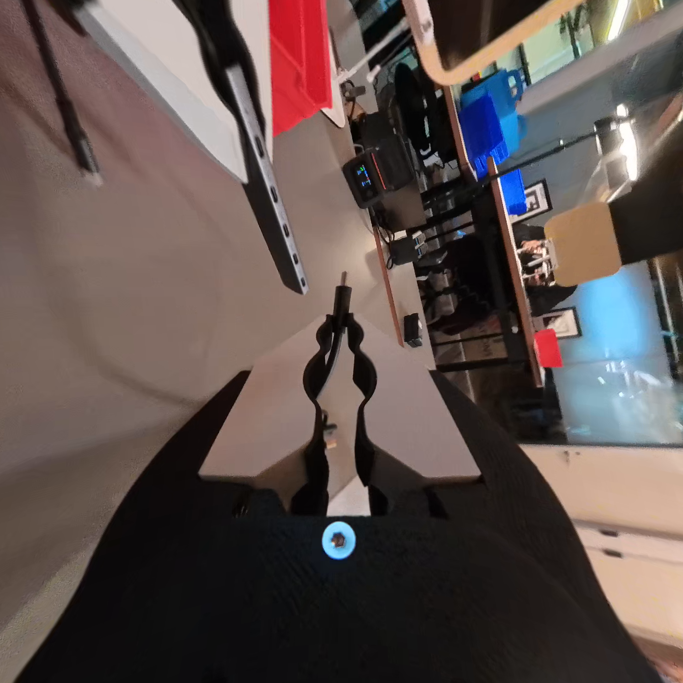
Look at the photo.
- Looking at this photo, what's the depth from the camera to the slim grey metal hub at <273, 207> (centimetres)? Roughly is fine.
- It's roughly 14 centimetres from the lens.
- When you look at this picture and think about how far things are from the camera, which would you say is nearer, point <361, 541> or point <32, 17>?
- Point <361, 541> sits closer.
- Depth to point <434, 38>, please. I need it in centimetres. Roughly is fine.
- That's 38 centimetres.
